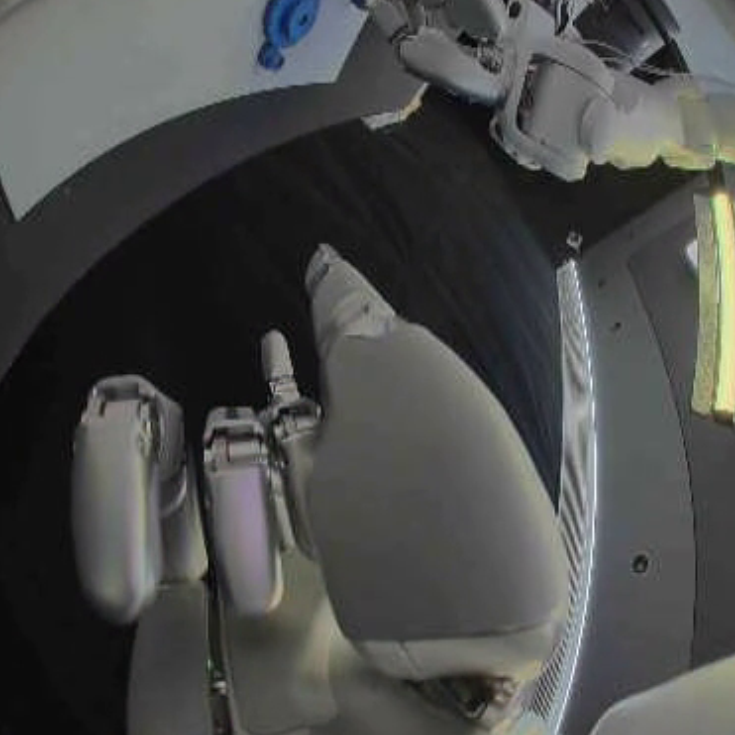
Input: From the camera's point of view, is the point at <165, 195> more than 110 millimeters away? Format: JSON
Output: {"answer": true}
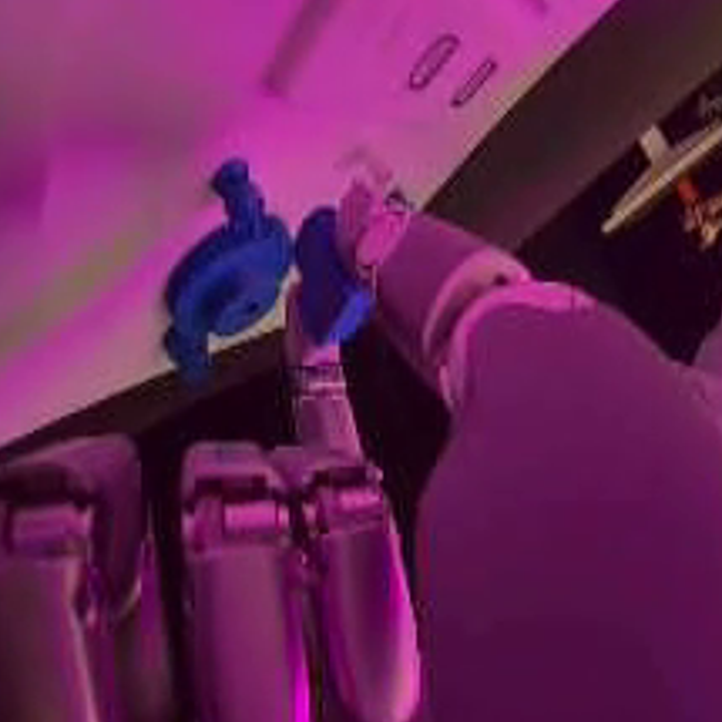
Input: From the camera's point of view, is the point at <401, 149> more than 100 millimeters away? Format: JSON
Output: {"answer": true}
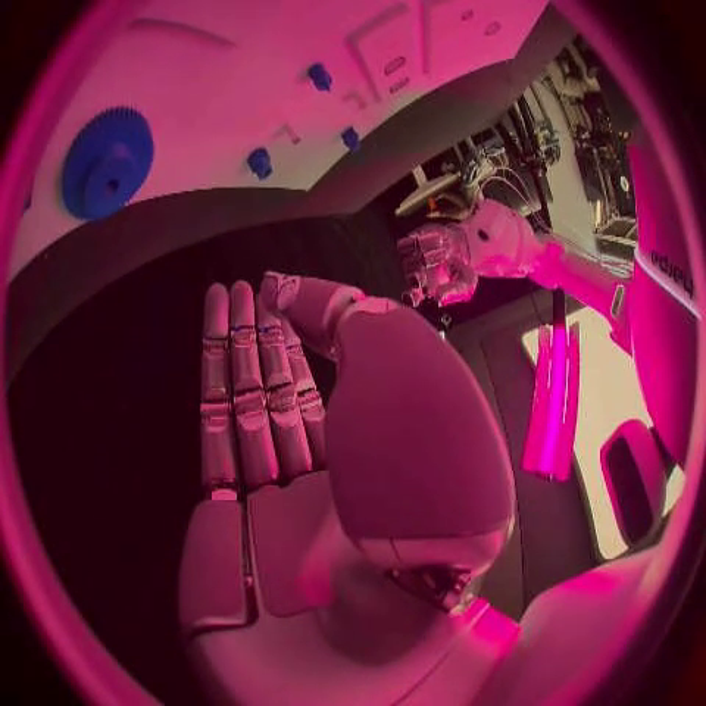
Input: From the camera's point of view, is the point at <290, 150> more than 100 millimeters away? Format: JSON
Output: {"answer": true}
